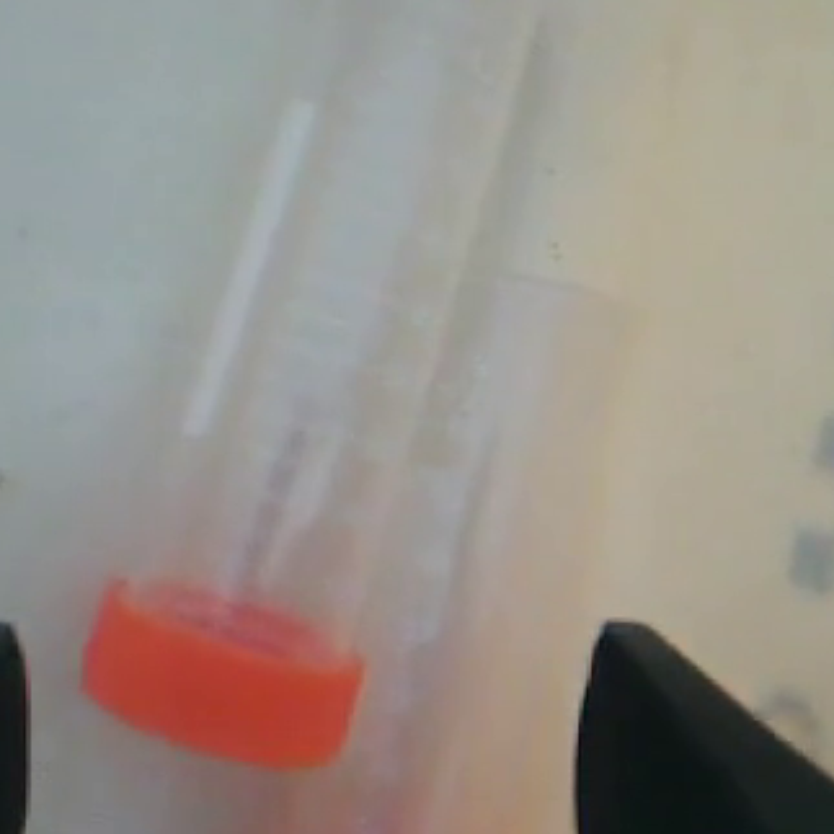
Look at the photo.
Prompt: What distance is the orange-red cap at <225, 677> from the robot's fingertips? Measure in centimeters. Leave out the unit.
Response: 4.6

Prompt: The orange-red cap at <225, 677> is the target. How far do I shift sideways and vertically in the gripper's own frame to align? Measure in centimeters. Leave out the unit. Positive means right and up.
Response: -1.1, -2.2

